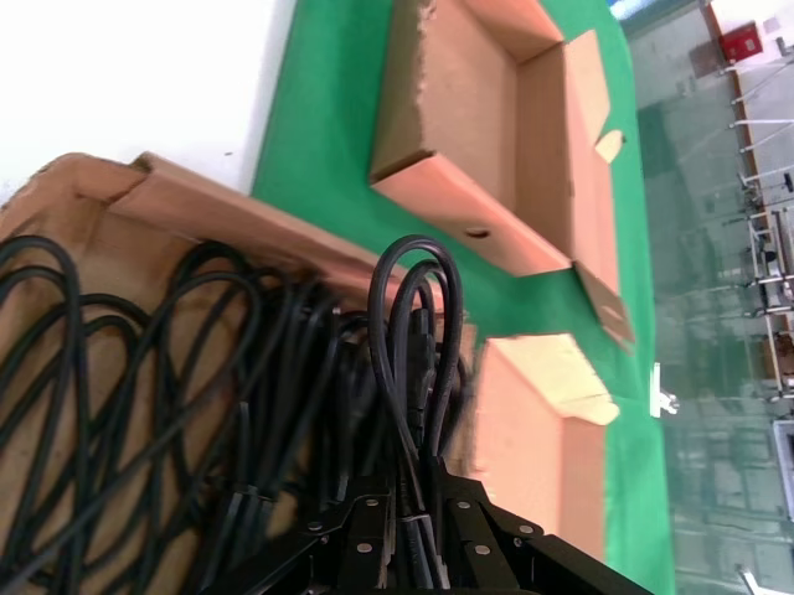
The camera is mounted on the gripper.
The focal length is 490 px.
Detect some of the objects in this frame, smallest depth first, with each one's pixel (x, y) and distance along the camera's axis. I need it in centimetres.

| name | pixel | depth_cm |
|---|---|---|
| brown cardboard box | [534, 438] | 37.1 |
| brown cardboard box | [491, 124] | 44.2 |
| red box | [743, 42] | 528.3 |

